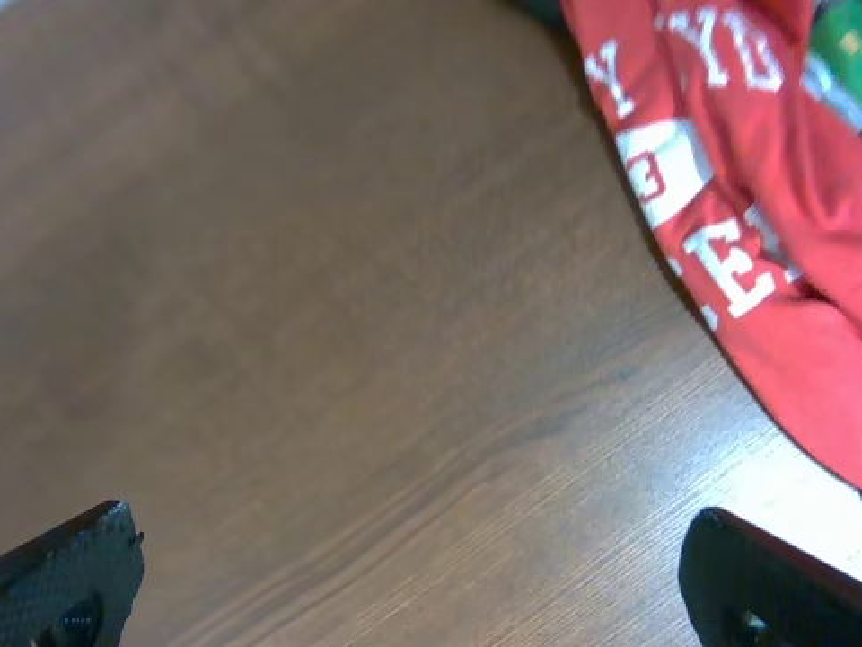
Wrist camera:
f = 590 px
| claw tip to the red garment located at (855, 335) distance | 32 cm |
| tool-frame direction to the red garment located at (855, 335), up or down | down |
